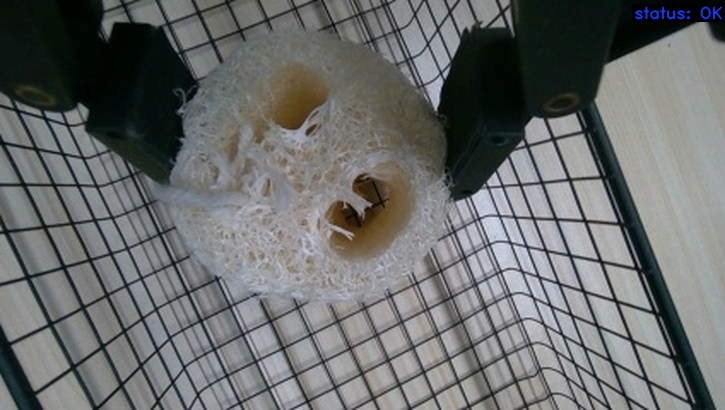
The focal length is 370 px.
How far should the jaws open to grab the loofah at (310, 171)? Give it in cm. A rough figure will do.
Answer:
Roughly 6 cm.
